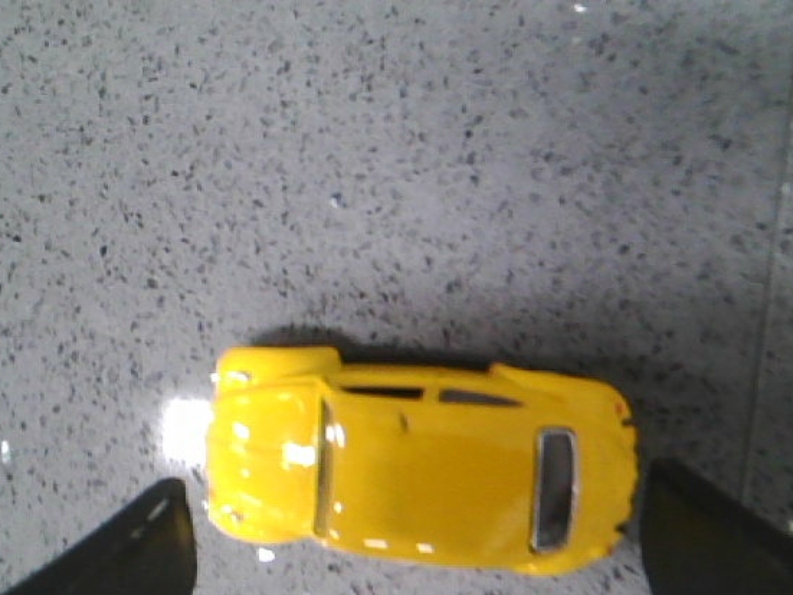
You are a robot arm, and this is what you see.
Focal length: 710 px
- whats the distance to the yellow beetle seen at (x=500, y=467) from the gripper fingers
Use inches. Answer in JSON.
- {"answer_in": 1.4}
